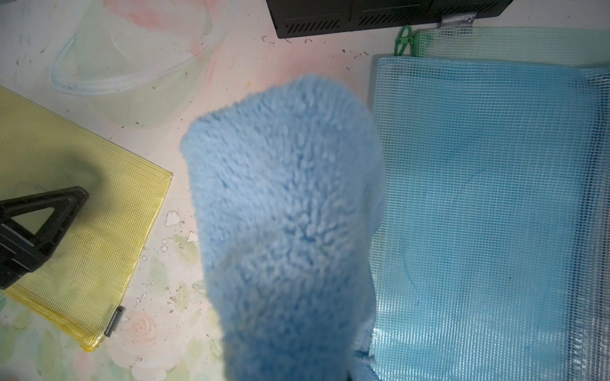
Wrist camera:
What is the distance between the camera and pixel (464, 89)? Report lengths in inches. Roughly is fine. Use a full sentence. Seen from the camera, pixel (464, 89) lies at a depth of 10 in.
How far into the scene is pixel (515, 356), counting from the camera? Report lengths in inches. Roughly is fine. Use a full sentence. From where the picture was taken, pixel (515, 356) is about 9 in away.
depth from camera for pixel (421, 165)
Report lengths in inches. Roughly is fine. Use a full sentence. Measured from the camera, pixel (421, 165) is 10 in away.
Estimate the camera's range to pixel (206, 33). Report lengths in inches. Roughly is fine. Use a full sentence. The image puts pixel (206, 33) at a depth of 11 in.
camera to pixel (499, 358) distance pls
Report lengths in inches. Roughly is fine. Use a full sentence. The distance from the camera to pixel (499, 358) is 9 in.
